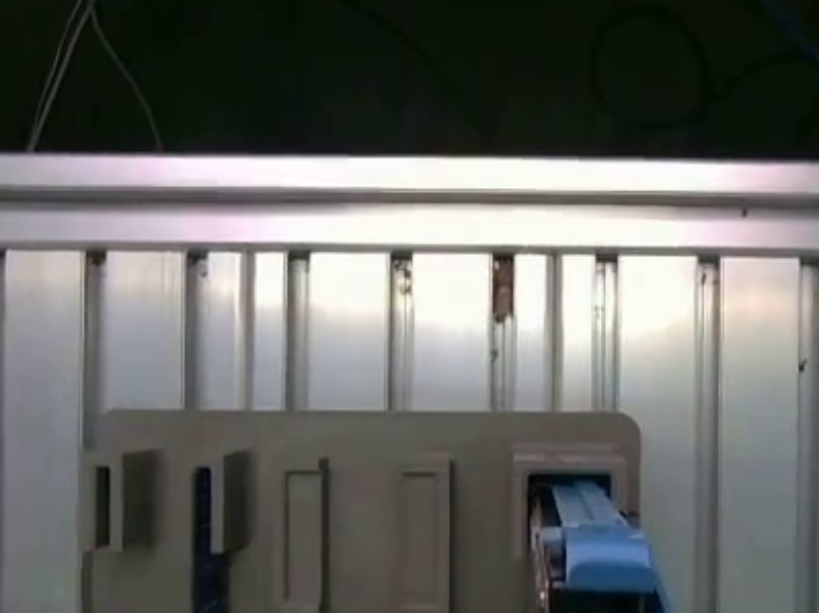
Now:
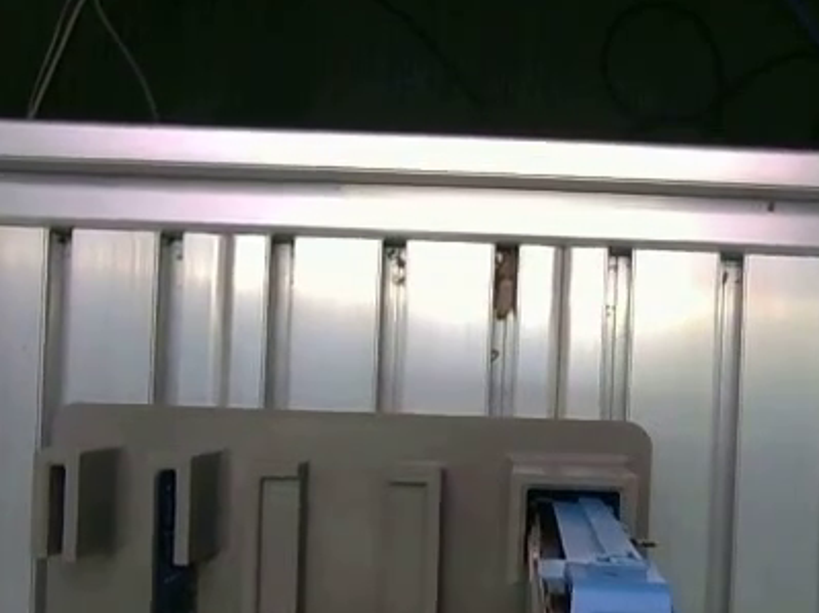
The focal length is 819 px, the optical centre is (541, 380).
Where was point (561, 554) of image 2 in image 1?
[558, 523]
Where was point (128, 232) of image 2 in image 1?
[157, 253]
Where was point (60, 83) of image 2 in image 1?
[66, 106]
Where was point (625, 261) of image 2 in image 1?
[611, 266]
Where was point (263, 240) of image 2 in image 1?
[281, 257]
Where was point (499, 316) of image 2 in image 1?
[498, 320]
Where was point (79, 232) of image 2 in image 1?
[112, 254]
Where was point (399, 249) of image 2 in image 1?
[405, 261]
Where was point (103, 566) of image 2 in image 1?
[145, 557]
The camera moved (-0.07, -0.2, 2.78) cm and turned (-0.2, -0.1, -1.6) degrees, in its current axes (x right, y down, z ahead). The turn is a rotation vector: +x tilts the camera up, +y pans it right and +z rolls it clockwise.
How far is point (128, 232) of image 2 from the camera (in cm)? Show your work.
Match in image 1: (157, 253)
Lens distortion: small
Corrected for the turn = (157, 253) rotated by (0.2, 0.1, 1.6) degrees = (162, 240)
Parallax in x = 162 - 128 = 34 px
Pixels from centre = 162 - 541 = -379 px
Depth = (focal length · move right - pixels from centre · move ahead) / parallax = (819 · (-0.07) - (-379) · 2.78) / 34 = (-57.33 - (-1053.62)) / 34 = 996.29 / 34 = 29.3 cm
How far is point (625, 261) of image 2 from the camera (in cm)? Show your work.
Match in image 1: (611, 266)
Lens distortion: small
Corrected for the turn = (611, 266) rotated by (0.2, 0.1, 1.6) degrees = (616, 265)
Parallax in x = 616 - 625 = -9 px, too small to triangulate
Depth by eye ≈ 29.4 cm
